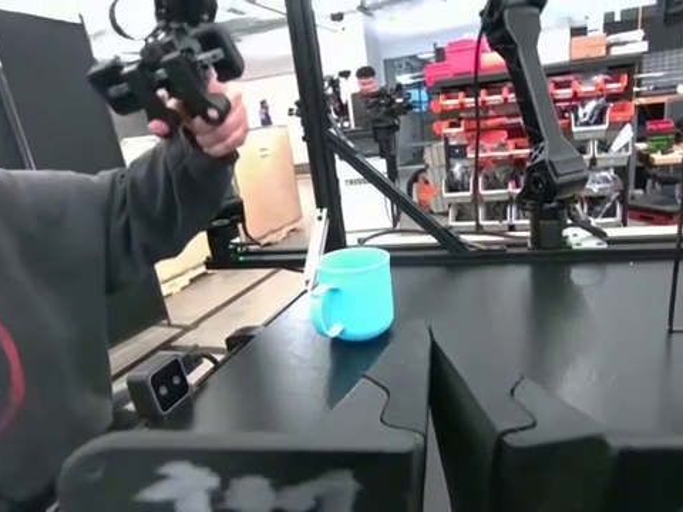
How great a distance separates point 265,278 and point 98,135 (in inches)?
59.91

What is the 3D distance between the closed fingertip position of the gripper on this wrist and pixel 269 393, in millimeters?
385

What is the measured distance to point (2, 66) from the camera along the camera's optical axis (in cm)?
218.4

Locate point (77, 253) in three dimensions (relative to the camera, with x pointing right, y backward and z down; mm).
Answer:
(-284, -522, -2)

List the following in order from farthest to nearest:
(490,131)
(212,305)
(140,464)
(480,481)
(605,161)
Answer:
(212,305) > (490,131) > (605,161) > (480,481) > (140,464)

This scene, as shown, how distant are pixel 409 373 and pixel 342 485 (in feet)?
0.14

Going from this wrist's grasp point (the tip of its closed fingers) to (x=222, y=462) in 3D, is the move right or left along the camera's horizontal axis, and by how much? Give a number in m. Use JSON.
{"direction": "left", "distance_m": 0.028}

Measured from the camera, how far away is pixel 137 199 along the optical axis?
1.755ft

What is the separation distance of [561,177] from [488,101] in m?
1.88

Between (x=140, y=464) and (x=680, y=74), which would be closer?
(x=140, y=464)

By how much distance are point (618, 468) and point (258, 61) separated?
4.86 metres

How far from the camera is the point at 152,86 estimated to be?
1.331 feet

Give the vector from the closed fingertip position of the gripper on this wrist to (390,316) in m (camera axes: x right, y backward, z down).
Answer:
(0.040, -0.441, 0.053)

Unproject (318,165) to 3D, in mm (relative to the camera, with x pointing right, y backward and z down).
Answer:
(-37, -785, -152)

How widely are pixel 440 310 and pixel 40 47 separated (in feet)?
8.49

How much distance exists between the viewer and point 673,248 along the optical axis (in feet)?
2.07

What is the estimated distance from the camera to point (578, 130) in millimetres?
2088

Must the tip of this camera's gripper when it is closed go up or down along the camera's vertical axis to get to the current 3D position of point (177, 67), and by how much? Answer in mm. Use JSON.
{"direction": "up", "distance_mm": 174}

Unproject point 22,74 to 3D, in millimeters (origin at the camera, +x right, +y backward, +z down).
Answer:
(-1473, -2257, -841)

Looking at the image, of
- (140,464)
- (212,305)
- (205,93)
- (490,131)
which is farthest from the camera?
(212,305)

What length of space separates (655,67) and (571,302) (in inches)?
161.69

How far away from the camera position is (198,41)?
0.41 m

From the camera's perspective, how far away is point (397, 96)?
3.53m

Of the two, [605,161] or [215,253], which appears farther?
[605,161]

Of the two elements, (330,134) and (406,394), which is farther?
(330,134)

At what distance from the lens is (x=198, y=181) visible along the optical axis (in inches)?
19.97

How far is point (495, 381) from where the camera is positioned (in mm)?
70
